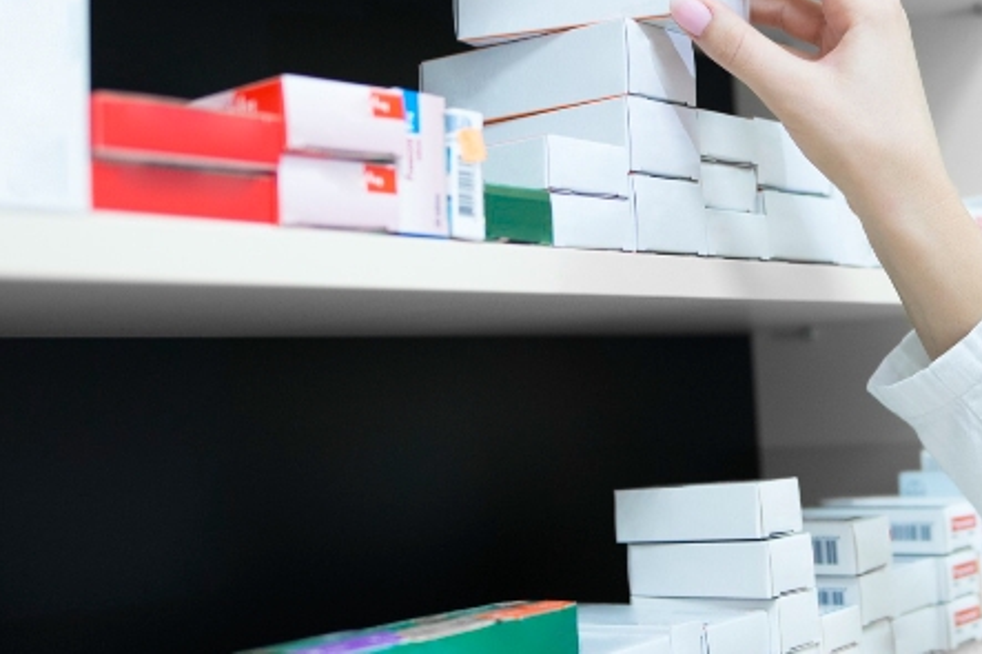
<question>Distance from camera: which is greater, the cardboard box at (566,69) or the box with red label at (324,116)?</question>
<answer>the cardboard box</answer>
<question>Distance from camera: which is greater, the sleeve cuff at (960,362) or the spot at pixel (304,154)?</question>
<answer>the sleeve cuff at (960,362)</answer>
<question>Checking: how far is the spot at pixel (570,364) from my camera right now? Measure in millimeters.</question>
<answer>1267 millimeters</answer>
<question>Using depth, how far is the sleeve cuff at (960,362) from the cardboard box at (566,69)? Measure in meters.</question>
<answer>0.219 meters</answer>
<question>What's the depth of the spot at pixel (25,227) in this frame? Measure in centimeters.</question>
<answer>75.3 centimeters</answer>
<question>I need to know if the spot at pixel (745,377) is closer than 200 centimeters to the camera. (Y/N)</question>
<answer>Y</answer>
